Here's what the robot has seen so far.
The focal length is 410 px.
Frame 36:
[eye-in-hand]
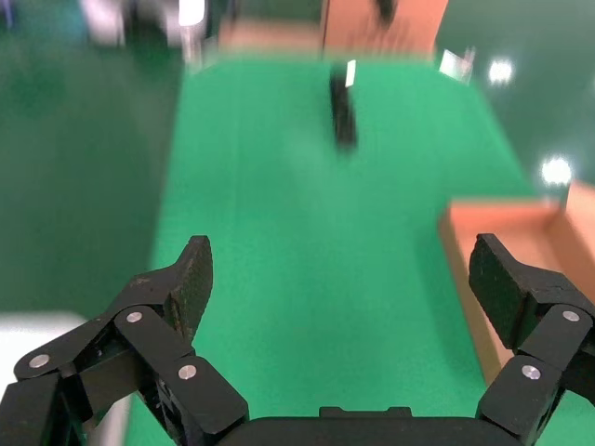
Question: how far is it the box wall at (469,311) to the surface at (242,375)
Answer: 0.27 m

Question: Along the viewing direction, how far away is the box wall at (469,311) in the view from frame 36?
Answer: 0.47 m

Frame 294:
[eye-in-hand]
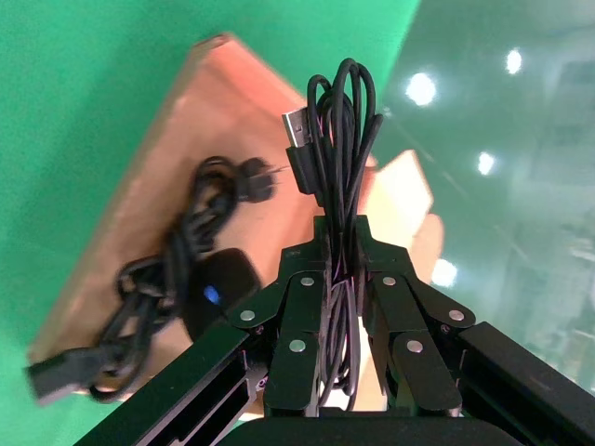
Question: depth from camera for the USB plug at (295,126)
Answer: 0.14 m

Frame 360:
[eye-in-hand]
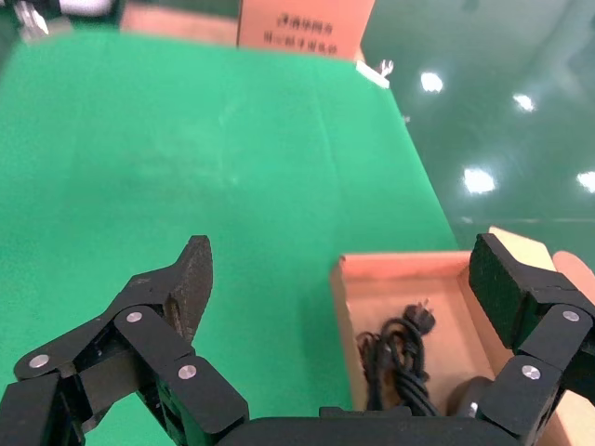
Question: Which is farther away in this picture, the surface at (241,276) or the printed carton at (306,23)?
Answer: The printed carton at (306,23)

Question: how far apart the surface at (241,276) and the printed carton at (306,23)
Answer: 1.21 m

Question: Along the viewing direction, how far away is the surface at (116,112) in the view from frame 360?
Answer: 0.57 m

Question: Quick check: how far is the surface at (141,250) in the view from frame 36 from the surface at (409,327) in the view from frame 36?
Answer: 0.34 m

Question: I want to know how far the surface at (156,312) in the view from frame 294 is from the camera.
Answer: 0.28 m

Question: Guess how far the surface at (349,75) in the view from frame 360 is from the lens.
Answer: 0.74 m

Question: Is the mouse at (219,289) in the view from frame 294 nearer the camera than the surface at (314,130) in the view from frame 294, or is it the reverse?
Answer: The surface at (314,130) in the view from frame 294

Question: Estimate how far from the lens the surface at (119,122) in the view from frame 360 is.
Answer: 0.56 m

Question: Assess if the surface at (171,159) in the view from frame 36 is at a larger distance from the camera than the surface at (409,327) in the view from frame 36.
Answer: Yes

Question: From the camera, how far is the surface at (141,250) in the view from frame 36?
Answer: 0.52 m

